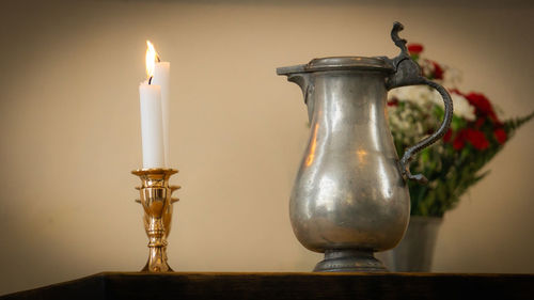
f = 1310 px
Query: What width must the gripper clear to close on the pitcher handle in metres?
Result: 0.07
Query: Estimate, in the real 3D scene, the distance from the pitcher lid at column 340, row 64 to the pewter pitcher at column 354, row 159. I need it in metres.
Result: 0.10
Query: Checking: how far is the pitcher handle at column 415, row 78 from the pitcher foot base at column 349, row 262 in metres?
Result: 0.21
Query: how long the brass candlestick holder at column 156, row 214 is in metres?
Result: 0.11
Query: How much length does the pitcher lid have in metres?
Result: 0.12
